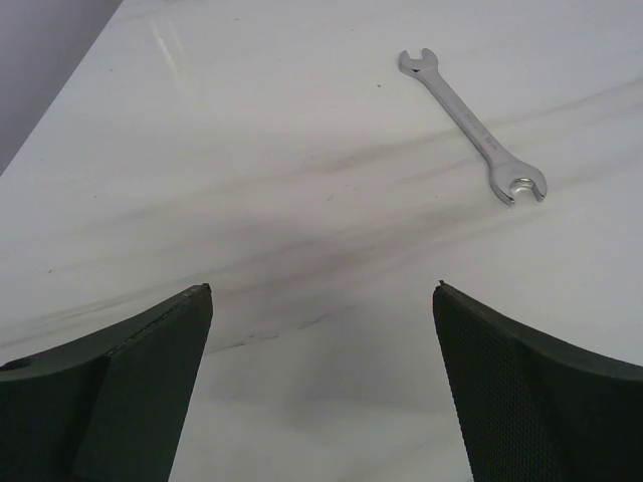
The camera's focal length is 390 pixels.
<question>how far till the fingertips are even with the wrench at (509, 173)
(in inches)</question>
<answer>about 4.3in</answer>
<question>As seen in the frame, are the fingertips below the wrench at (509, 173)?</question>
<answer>yes</answer>
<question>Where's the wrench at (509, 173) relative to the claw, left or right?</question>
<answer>right</answer>
